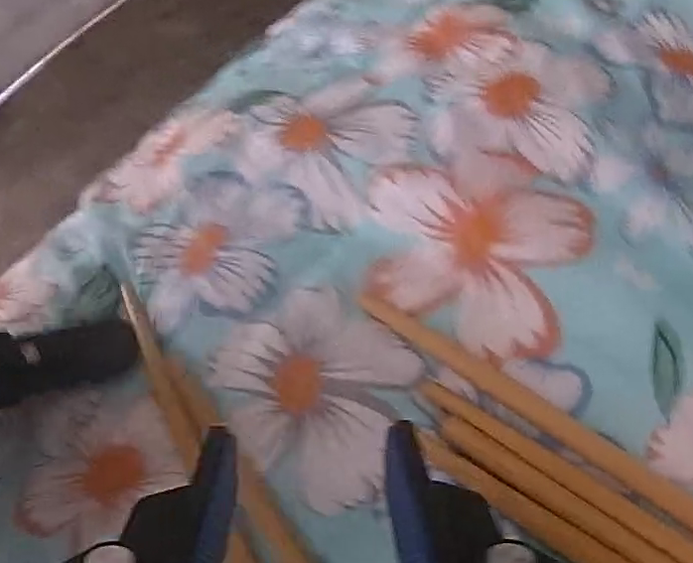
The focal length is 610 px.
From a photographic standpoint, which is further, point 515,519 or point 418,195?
point 418,195

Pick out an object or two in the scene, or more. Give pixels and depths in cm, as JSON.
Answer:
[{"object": "floral cloth", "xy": [495, 120], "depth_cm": 20.2}]

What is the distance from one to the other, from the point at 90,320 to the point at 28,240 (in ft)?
3.334

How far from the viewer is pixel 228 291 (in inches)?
7.96

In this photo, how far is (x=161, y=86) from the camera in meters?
1.261

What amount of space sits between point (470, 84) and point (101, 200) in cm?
16.7

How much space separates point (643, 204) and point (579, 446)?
0.278 ft

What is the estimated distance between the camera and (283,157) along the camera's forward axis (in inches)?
8.79

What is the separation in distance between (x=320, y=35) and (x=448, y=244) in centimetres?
16.0

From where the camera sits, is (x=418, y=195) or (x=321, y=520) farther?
(x=418, y=195)

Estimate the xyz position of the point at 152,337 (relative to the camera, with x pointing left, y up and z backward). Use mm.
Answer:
(68, -19, -205)

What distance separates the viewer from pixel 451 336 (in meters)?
0.175

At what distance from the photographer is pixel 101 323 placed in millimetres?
199

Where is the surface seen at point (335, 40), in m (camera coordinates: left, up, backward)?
(0.005, 0.117, -0.280)

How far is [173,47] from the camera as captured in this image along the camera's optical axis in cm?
135.6

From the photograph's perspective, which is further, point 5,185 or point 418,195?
point 5,185

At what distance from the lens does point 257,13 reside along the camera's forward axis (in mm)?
1337

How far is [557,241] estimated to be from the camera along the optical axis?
171mm
